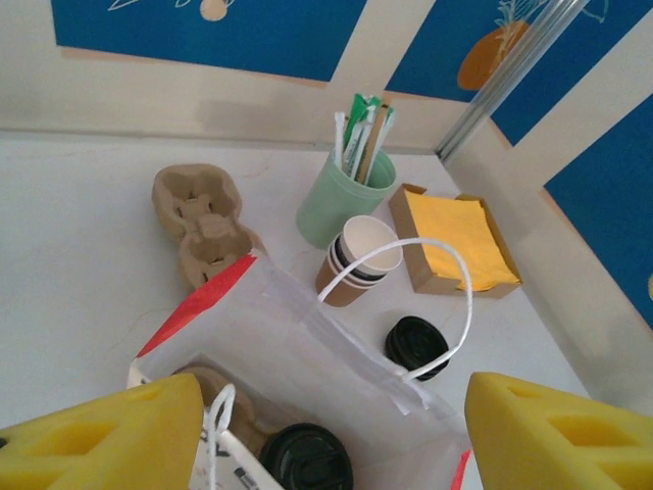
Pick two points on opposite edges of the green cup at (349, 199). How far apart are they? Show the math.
Physical size ≈ 9.4 cm
Edges: (316, 180), (371, 211)
Apparent size = sqrt((371 - 316)^2 + (211 - 180)^2) = 63 px
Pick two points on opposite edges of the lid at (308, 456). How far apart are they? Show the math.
Physical size ≈ 8.0 cm
Edges: (260, 456), (348, 456)
Apparent size = 348 - 260 = 88 px
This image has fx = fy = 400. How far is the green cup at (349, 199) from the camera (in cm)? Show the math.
Depth = focal length * physical size / apparent size = 400 * 9.4 / 63 = 59.7 cm
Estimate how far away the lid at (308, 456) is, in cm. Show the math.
Depth = focal length * physical size / apparent size = 400 * 8.0 / 88 = 36.4 cm
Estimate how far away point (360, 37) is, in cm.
67.1
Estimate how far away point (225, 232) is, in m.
0.518
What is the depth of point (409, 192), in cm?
77.4
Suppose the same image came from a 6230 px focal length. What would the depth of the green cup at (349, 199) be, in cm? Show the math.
Depth = focal length * physical size / apparent size = 6230 * 9.4 / 63 = 929.6 cm
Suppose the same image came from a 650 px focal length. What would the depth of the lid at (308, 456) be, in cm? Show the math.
Depth = focal length * physical size / apparent size = 650 * 8.0 / 88 = 59.1 cm
